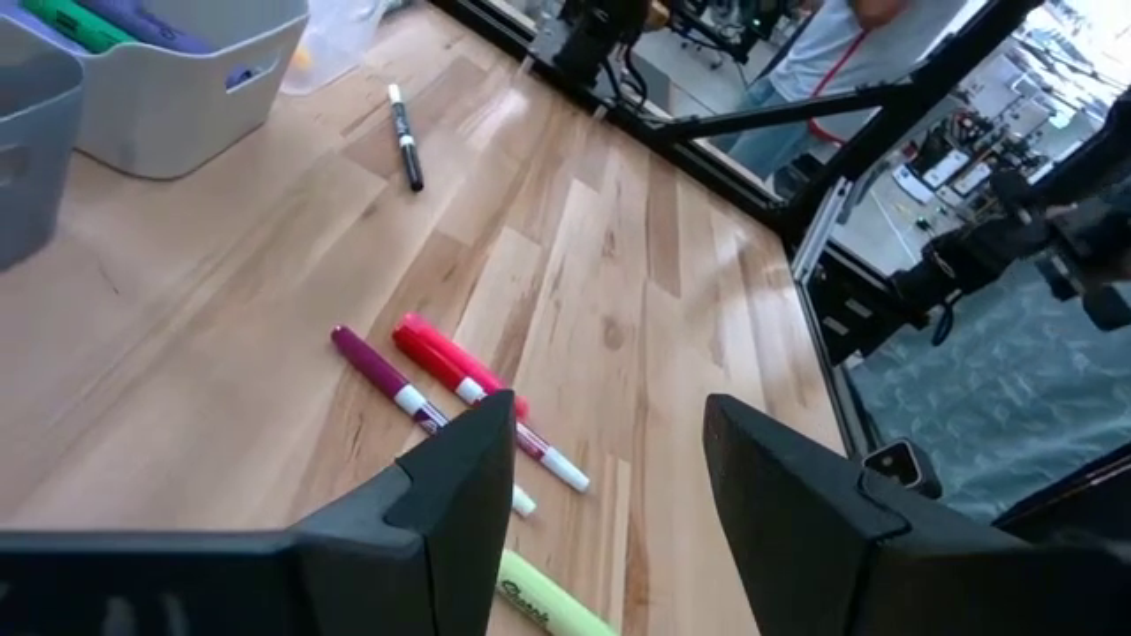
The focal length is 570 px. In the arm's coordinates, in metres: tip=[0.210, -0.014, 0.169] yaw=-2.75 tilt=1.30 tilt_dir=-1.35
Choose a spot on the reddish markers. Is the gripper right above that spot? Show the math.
Reddish markers: pixel (456, 368)
Where the gripper would land: below the picture
Error right in the picture: about 0.008 m
Error up in the picture: about 0.169 m
Picture right, in the arm's axes = (cos(yaw), sin(yaw)) = (cos(-2.75), sin(-2.75)) = (-0.924, -0.382)
Picture up, in the arm's axes = (-sin(yaw), cos(yaw)) = (0.382, -0.924)
Move = error right * picture right + error up * picture up = 0.008 * (-0.924, -0.382) + 0.169 * (0.382, -0.924) = (0.057, -0.159) m
Target = tip + move = (0.210, -0.014) + (0.057, -0.159) = (0.267, -0.173) m
Distance to move = sqrt(0.057^2 + (-0.159)^2) = 0.169 m
Lined up (within 0.02 m)? 0.169 >= 0.02, so no
